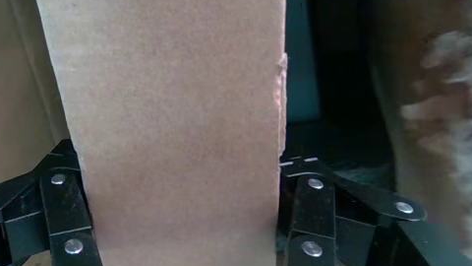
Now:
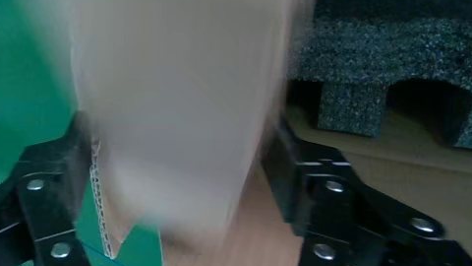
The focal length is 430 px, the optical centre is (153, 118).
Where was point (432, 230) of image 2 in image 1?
on the gripper
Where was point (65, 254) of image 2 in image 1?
on the gripper
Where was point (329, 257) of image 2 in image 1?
on the gripper
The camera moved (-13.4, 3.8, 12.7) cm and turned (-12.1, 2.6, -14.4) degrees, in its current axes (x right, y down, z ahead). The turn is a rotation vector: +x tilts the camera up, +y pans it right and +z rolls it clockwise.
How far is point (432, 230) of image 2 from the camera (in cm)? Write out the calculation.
Same point in image 1: it moves with the camera, so can't triangulate
Depth ≈ 10.6 cm
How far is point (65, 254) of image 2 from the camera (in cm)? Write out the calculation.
Same point in image 1: it moves with the camera, so can't triangulate
Depth ≈ 9.6 cm
